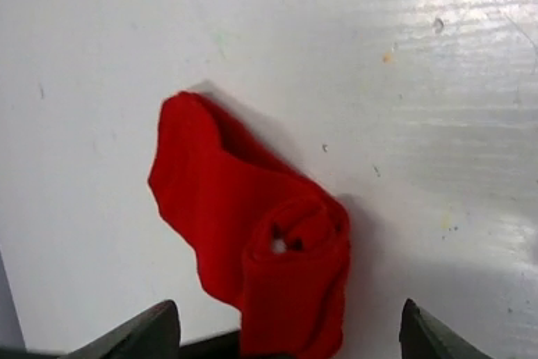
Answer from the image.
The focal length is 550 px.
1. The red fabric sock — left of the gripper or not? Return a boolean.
True
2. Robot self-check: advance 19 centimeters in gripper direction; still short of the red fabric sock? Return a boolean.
False
